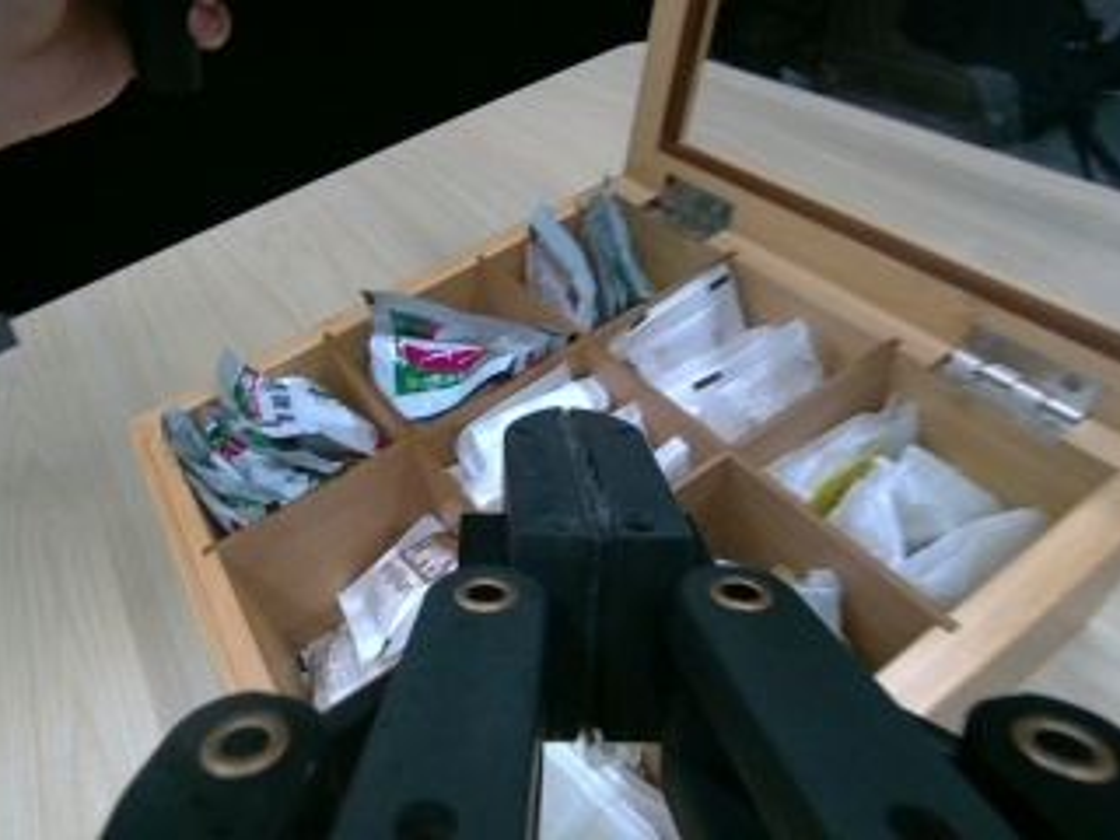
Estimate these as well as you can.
Q: Ranked by vertical place in the image, with rank 1 nearest the top edge, which of the lid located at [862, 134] or the hinge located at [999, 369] has the lower-numbered rank?
A: The lid.
Q: Suppose the picture is rotated 270 degrees clockwise. Is the hinge then in the top or bottom half?
A: Top.
Q: Suppose the lid and the hinge were shifted, keeping their distances from the camera, so it looked straight through both. Which would be at the back, the lid or the hinge?
A: The lid.
Q: Moving straight from the camera at a steady speed, which of the lid or the hinge would be reached sooner?
A: The hinge.
Q: Would turning the camera to the left make the lid drift toward the edge of the frame?
A: Yes.
Q: If an object at the centre and the lid were listed from left to right, would the lid be listed after or before the centre object?
A: After.
